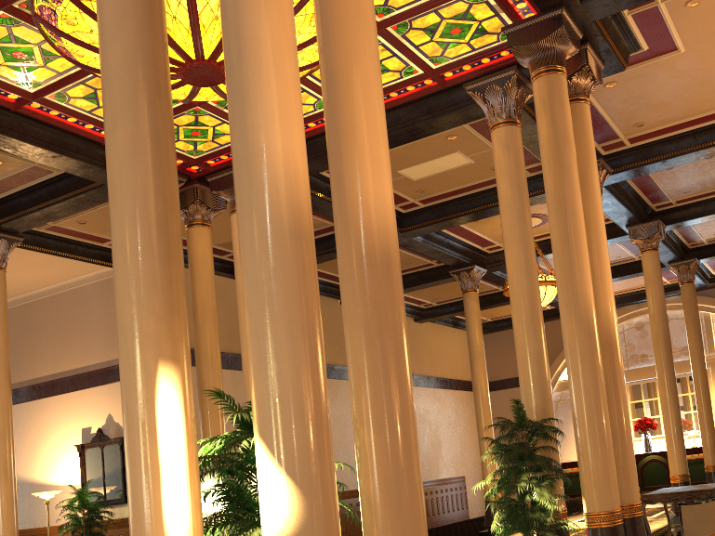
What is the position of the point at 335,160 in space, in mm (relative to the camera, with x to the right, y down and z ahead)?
(-123, -585, 4661)

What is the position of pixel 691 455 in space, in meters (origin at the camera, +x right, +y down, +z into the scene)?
(8.70, 4.79, 19.80)

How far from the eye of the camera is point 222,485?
4327mm

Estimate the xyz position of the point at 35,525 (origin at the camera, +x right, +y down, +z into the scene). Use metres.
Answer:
(-6.63, 5.38, 16.95)

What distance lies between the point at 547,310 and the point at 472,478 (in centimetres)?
573

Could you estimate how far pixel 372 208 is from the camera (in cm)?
453

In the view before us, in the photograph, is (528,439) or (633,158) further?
(633,158)

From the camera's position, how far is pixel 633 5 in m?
8.39

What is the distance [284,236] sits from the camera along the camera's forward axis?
376cm

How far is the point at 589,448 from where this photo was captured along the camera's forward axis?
7433mm

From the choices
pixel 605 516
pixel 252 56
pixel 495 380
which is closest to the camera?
pixel 252 56

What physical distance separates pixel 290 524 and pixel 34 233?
11.9m

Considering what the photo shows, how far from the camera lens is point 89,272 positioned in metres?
17.1

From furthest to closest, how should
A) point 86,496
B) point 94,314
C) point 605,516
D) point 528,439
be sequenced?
1. point 94,314
2. point 86,496
3. point 528,439
4. point 605,516

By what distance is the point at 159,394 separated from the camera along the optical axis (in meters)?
4.02

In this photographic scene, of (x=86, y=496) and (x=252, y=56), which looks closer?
(x=252, y=56)

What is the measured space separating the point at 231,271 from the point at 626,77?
9.07 metres

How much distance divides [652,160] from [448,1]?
5.64m

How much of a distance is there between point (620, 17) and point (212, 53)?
439 centimetres

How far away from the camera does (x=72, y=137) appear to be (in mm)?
10774

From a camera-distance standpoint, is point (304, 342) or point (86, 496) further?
point (86, 496)

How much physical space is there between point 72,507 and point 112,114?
12.3 m

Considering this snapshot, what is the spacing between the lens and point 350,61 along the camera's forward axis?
15.6ft
